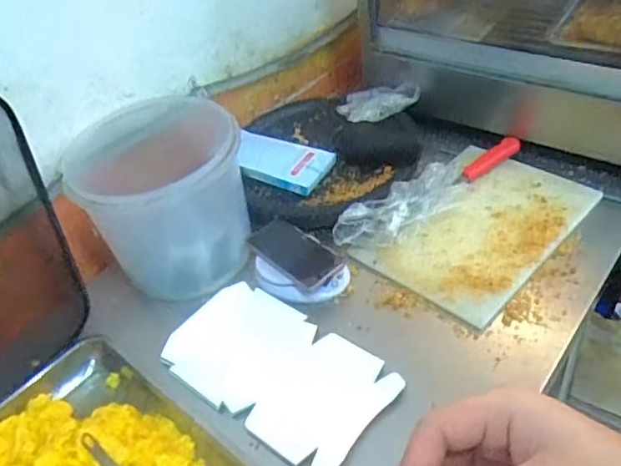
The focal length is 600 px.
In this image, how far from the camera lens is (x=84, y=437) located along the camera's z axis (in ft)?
2.436

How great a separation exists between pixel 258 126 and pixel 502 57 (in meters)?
0.476

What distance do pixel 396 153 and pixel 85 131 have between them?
1.777 ft

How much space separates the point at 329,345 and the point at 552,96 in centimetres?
56.7

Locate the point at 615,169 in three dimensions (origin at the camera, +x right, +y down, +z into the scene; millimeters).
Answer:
(505, -106, 997)

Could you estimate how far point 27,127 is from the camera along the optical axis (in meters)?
0.880

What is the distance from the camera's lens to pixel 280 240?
3.184ft

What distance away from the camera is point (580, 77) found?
3.149 feet

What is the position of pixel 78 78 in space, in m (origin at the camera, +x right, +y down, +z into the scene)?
(-0.350, -0.233, 0.909)

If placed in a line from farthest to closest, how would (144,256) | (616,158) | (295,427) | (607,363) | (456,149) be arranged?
(607,363), (456,149), (616,158), (144,256), (295,427)

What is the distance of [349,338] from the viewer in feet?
2.750

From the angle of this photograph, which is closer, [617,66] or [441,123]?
[617,66]

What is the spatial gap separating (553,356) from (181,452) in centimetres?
49.2

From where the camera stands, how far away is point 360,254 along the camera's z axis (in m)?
0.952

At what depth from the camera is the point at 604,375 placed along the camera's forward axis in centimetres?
132.5

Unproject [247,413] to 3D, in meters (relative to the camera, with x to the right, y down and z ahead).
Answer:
(-0.082, 0.234, 0.780)

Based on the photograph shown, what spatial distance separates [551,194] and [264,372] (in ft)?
1.790

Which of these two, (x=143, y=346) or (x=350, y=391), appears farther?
(x=143, y=346)

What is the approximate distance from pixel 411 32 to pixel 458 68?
115 mm

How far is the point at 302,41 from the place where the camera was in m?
1.254

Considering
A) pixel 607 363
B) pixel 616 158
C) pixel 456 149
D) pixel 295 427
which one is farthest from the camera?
pixel 607 363

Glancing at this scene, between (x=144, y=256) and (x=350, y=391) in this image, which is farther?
(x=144, y=256)

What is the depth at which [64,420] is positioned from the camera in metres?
0.802
